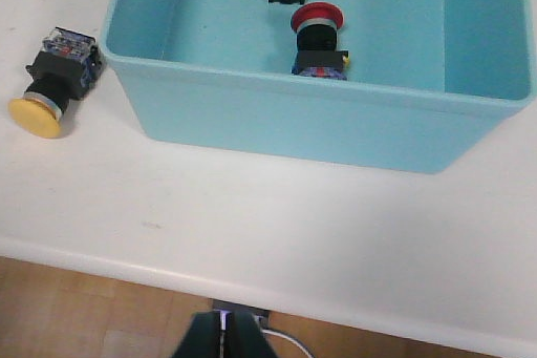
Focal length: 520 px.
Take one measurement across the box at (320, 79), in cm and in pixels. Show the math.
Physical size ≈ 22.7 cm
Endpoints: (120, 79), (536, 79)
Apparent size = 536 - 120 = 416 px
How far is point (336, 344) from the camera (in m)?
1.075
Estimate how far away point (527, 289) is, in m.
0.341
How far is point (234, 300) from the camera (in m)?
0.349
